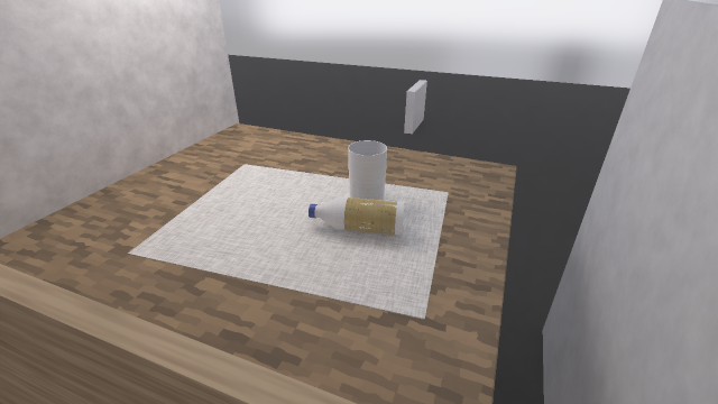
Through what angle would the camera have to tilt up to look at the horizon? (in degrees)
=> ~31°
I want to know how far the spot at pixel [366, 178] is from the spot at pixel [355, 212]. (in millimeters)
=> ~106mm
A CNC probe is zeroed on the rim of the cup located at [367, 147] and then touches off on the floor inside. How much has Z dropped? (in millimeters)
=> ~132mm
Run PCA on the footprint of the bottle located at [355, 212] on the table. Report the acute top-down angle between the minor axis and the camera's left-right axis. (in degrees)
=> ~81°
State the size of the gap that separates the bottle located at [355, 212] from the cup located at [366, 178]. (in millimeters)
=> ~43mm
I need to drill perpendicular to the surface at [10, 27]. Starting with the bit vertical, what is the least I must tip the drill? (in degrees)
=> ~90°
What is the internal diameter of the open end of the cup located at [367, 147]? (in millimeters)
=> ~84mm
